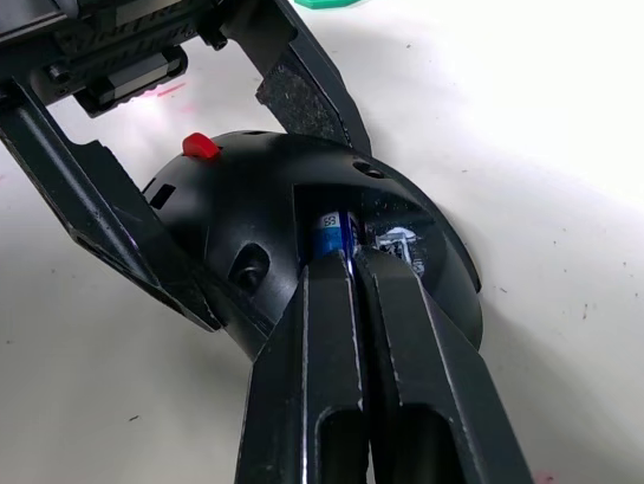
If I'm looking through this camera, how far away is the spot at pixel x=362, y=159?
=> 5.1 inches.
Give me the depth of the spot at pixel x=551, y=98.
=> 6.7 inches.
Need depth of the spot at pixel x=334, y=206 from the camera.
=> 4.6 inches.
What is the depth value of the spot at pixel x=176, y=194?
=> 4.8 inches.
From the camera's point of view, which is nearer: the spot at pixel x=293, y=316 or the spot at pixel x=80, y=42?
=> The spot at pixel x=293, y=316.
